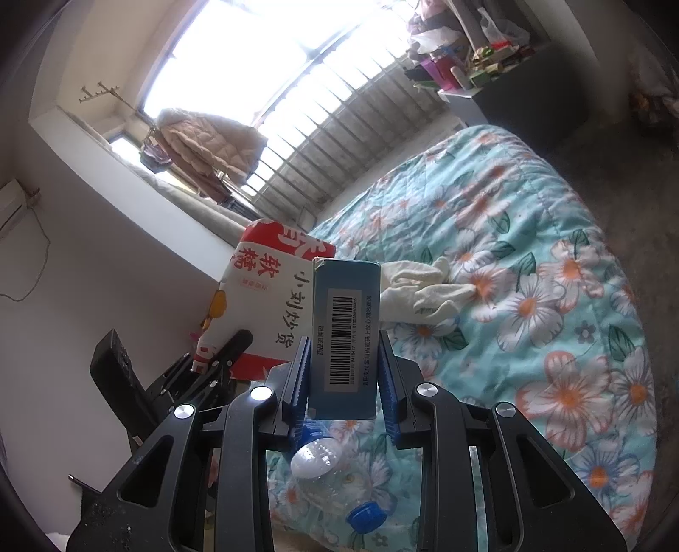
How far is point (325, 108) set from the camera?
6.006ft

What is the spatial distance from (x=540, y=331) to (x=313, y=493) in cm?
28.2

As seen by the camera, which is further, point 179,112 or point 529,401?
point 179,112

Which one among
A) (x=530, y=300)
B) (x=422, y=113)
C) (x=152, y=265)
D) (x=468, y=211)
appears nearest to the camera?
(x=530, y=300)

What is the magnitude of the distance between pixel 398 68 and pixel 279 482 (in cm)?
237.8

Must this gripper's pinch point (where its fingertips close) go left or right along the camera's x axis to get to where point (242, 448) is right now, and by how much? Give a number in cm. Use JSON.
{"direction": "left", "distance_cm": 2.7}

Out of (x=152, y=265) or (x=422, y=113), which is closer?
(x=152, y=265)

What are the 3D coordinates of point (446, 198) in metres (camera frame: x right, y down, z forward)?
(0.129, -0.106, 0.313)

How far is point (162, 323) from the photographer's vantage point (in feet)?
4.210

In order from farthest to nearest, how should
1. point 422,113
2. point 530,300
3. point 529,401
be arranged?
point 422,113
point 530,300
point 529,401

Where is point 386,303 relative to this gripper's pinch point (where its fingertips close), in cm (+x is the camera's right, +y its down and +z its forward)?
(4.1, -1.1, 14.6)

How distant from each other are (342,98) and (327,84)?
0.171m

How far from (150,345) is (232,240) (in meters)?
0.860

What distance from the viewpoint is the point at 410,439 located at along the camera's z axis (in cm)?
6.4

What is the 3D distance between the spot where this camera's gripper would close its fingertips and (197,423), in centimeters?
8.4

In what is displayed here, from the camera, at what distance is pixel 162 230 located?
1090mm

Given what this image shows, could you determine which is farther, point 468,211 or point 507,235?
point 468,211

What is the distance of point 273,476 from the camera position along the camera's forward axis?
28.3 cm

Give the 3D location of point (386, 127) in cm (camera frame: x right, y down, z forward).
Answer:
(33.2, -128.9, 192.3)

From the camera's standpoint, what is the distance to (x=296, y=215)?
2.583m

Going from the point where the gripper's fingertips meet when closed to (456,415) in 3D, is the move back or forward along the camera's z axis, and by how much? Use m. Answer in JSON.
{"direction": "back", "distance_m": 0.067}

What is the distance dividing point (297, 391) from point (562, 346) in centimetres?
18.2

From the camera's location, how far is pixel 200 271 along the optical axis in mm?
1193

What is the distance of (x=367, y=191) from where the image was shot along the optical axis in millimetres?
518

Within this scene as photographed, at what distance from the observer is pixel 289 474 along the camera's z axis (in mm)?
263

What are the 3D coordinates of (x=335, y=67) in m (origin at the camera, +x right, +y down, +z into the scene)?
(-0.096, -1.688, 1.569)

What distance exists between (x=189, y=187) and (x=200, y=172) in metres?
0.247
